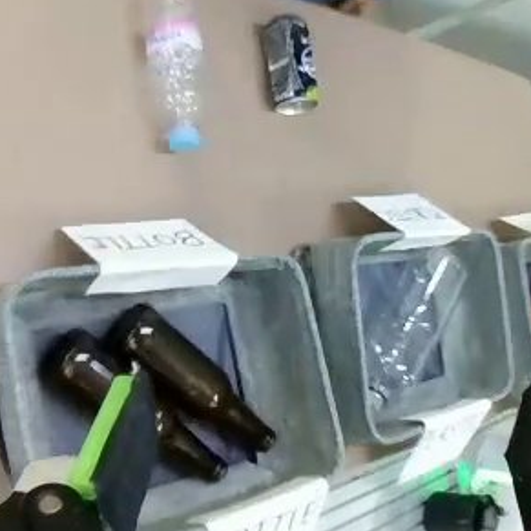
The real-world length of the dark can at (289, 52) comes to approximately 4.6 inches.
